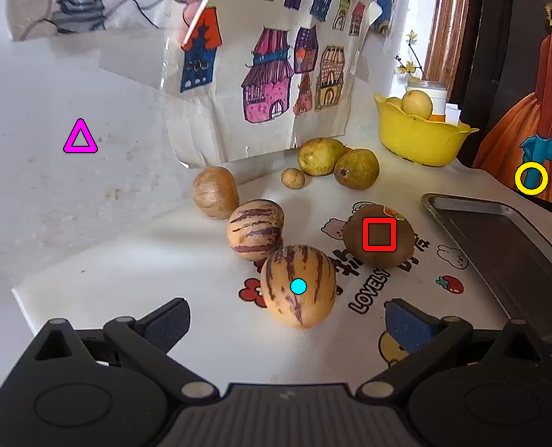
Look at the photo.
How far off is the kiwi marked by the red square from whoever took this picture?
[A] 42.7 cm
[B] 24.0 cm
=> B
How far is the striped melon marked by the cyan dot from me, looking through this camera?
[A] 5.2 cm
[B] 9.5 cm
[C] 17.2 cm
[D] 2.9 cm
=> C
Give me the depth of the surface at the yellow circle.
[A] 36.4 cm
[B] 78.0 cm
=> B
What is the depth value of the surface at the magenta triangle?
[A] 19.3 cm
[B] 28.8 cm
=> A
